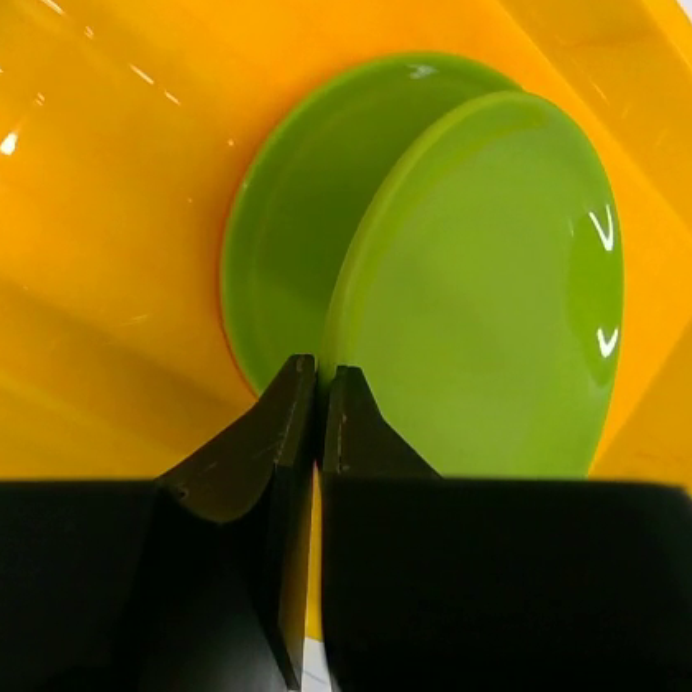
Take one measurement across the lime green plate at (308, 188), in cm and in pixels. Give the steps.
Real size ~ 12.2 cm
Opposite edges: (228, 332), (434, 54)
Apparent size = sqrt((434 - 228)**2 + (332 - 54)**2) = 346 px
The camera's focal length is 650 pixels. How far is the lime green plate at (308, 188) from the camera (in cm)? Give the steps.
Distance from the camera = focal length * real size / apparent size = 650 * 12.2 / 346 = 22.9 cm
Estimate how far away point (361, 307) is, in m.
0.161
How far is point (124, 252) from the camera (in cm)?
21.8
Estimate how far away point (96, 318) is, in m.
0.219
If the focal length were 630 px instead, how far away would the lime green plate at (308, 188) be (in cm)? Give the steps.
Distance from the camera = focal length * real size / apparent size = 630 * 12.2 / 346 = 22.2 cm
